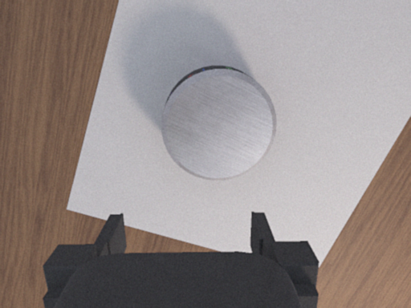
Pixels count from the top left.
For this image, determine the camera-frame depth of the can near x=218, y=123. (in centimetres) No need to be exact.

about 23 centimetres

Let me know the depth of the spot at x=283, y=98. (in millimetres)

about 258 millimetres

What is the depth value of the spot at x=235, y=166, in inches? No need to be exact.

about 9 inches

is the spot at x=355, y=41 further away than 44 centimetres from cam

no

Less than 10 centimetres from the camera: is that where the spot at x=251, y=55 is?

no

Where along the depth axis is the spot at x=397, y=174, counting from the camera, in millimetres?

about 289 millimetres

